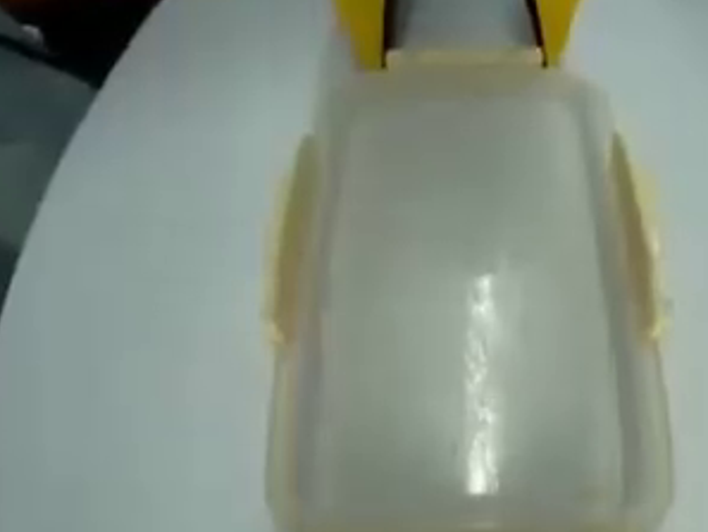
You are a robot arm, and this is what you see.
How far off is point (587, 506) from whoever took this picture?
10.4 cm.
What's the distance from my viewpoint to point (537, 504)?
10.7 cm.
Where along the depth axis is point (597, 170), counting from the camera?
15.8 cm.
